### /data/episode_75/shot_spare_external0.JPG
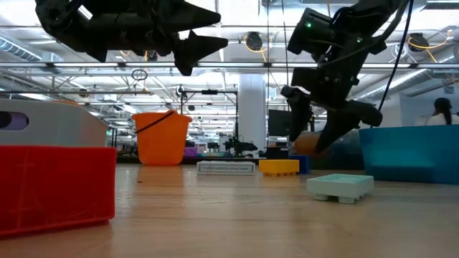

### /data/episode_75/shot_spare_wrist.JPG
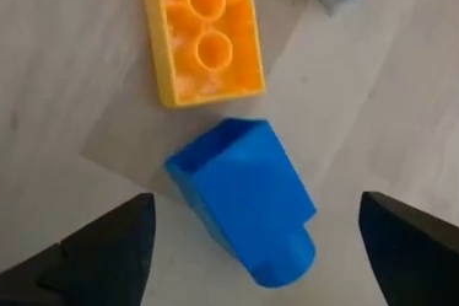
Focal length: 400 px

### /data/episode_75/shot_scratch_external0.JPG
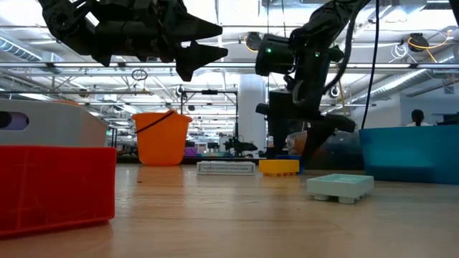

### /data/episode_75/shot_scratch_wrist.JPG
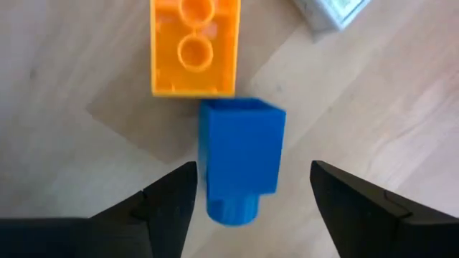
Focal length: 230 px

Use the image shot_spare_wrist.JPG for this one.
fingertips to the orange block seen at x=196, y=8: left 2 centimeters, up 5 centimeters, forward 4 centimeters
